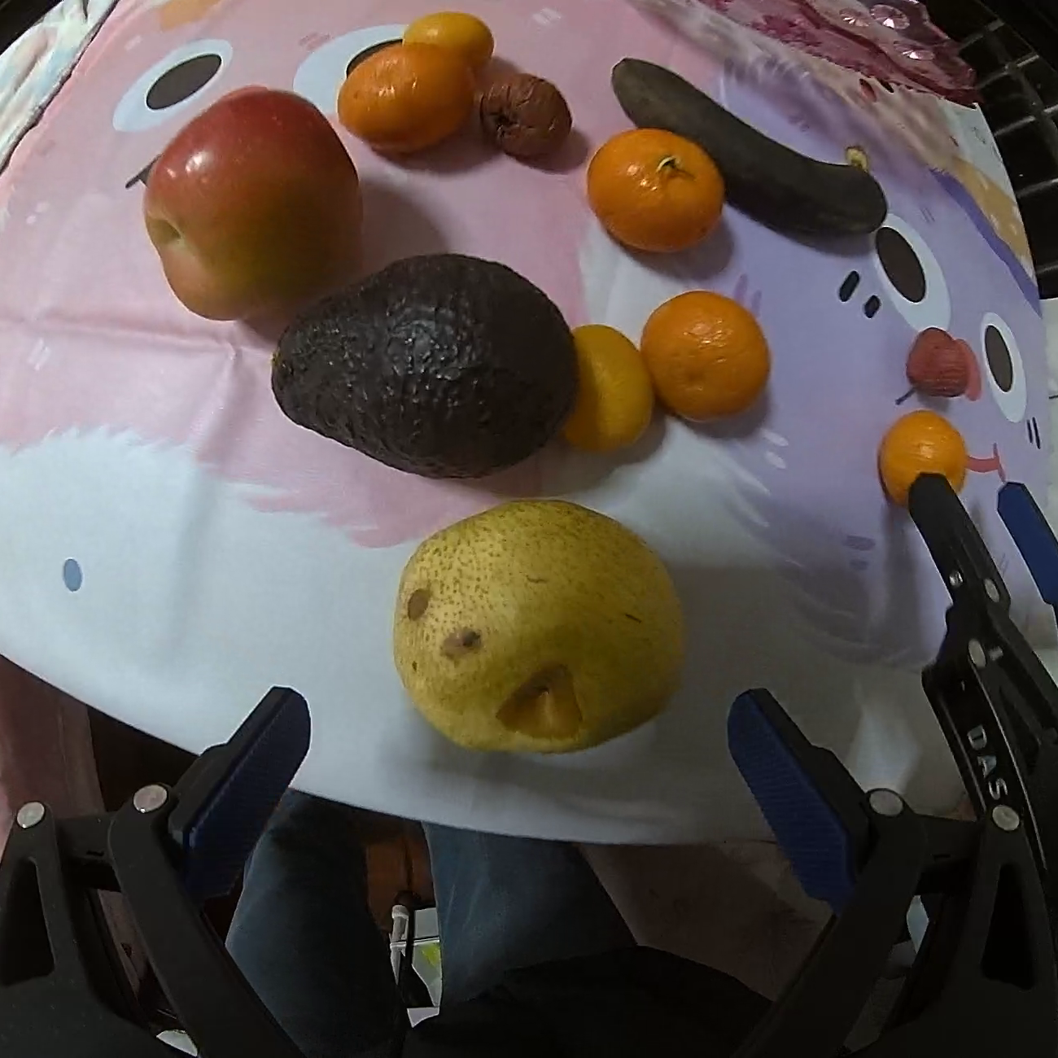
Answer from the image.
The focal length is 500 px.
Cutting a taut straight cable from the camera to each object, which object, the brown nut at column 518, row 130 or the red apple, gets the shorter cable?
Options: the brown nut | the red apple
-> the red apple
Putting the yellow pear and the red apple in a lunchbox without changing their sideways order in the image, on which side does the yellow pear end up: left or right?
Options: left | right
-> right
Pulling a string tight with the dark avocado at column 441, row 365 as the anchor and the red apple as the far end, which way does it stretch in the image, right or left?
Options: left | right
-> left
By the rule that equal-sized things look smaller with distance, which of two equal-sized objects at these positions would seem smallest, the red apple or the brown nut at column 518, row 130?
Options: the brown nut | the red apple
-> the brown nut
